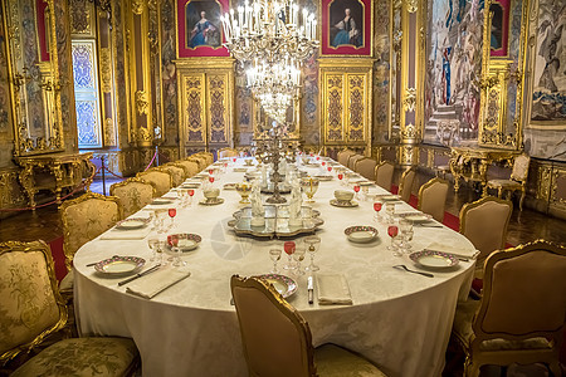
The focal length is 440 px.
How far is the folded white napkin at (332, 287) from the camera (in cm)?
205.3
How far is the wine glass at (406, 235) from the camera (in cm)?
268.3
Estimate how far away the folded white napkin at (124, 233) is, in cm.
311.3
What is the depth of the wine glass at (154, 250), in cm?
244.1
